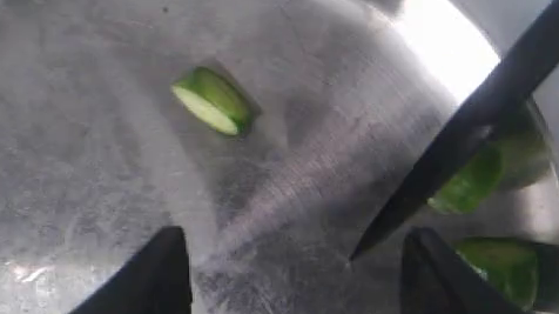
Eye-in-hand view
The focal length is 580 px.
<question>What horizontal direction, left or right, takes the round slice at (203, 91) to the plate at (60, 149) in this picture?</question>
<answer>left</answer>
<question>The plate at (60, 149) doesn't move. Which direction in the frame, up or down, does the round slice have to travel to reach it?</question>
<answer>down</answer>
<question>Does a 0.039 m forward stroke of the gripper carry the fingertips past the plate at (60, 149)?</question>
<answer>no</answer>
